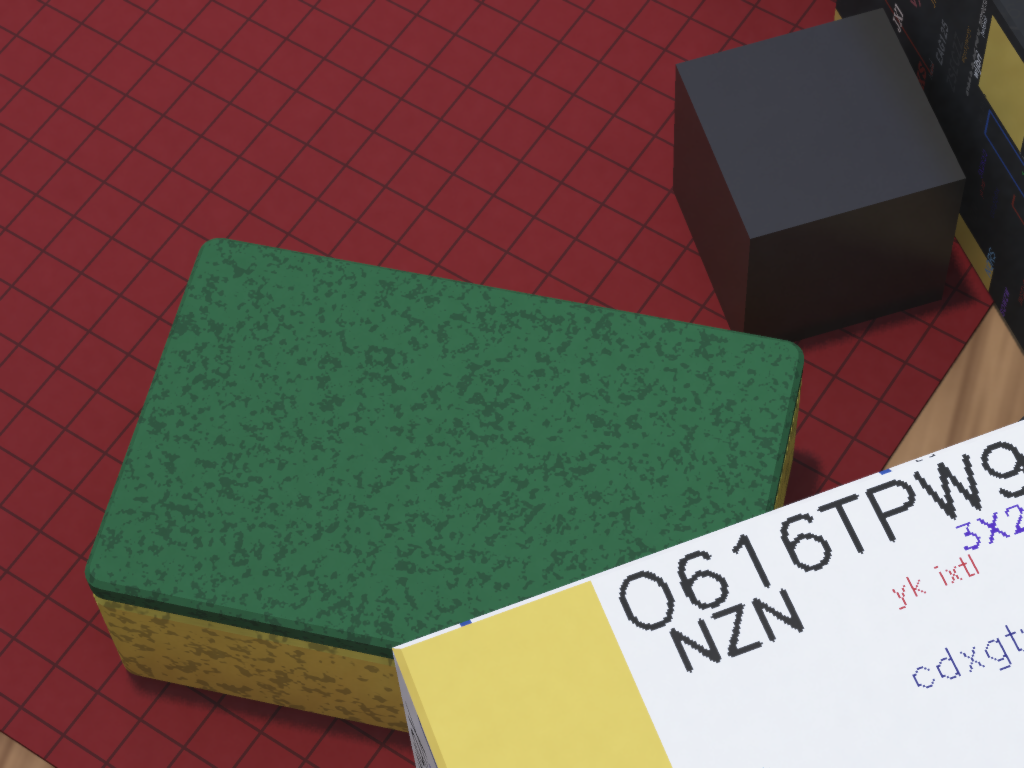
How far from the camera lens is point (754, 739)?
0.831ft

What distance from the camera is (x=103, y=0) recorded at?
1.694ft

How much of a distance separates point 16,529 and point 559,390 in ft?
0.351

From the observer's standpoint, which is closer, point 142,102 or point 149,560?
point 149,560

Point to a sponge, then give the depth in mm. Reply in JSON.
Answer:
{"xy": [409, 467], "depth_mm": 415}

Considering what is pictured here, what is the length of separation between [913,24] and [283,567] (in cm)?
15.5

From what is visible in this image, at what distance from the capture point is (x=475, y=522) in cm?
40.9

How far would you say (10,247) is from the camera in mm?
486

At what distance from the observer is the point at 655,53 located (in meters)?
0.503

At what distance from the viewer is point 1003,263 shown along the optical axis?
1.503 feet

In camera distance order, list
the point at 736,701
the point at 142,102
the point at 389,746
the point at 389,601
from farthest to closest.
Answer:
1. the point at 142,102
2. the point at 389,746
3. the point at 389,601
4. the point at 736,701

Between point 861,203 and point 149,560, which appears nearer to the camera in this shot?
point 149,560

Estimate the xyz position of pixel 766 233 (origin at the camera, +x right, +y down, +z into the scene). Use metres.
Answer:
(0.044, -0.026, 0.433)

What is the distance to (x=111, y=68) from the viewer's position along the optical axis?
0.507m

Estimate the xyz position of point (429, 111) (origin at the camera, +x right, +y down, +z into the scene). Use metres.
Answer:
(-0.016, -0.054, 0.498)

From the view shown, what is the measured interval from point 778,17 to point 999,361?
89 mm

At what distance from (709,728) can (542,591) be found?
149 millimetres

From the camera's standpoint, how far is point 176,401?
0.423m
